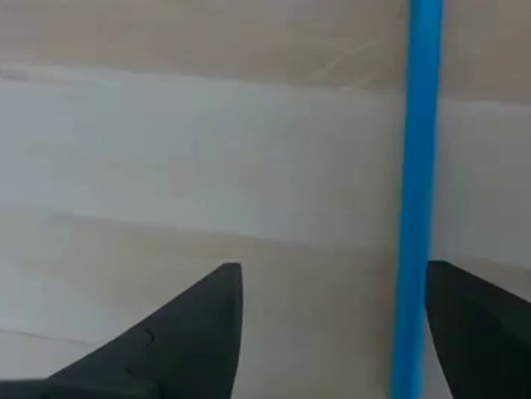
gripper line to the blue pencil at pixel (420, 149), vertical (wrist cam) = up 2.4 centimeters
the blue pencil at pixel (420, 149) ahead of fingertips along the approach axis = 2.5 centimeters
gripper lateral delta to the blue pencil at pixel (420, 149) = right 2.3 centimeters
